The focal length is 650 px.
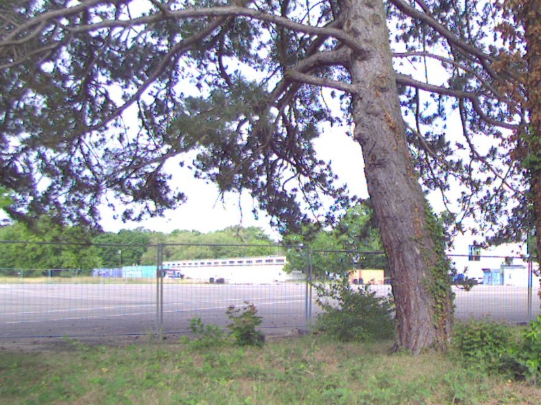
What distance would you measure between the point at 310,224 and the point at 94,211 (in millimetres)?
6530

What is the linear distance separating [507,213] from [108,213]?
29.1 ft

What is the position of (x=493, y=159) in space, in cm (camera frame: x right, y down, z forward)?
(474, -88, 1344)

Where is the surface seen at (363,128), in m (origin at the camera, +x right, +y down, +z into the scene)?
(1.36, -1.01, 9.35)

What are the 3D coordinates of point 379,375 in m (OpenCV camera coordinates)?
(1.13, 1.73, 6.54)

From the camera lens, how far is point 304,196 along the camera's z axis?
1636 centimetres

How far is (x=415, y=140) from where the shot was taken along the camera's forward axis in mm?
13343

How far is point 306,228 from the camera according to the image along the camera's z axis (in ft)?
58.3

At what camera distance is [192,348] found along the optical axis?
30.3 ft

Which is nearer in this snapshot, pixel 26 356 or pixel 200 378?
pixel 200 378

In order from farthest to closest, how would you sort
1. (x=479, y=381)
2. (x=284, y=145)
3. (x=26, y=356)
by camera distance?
(x=284, y=145) → (x=26, y=356) → (x=479, y=381)

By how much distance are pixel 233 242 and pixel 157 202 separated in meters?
1.83

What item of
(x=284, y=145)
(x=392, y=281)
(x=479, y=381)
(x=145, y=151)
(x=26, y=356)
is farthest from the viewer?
(x=284, y=145)

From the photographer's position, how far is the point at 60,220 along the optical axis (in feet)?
42.7

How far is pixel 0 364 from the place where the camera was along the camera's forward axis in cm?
780

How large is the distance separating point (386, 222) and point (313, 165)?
24.2 feet

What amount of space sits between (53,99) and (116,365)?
16.3 ft

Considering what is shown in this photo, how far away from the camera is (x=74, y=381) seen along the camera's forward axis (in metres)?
7.27

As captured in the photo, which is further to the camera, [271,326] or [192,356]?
[271,326]

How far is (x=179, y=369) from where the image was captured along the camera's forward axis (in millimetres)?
7338

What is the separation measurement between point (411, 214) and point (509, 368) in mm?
2569

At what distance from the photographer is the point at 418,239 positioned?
871 cm

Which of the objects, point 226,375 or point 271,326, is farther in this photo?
point 271,326
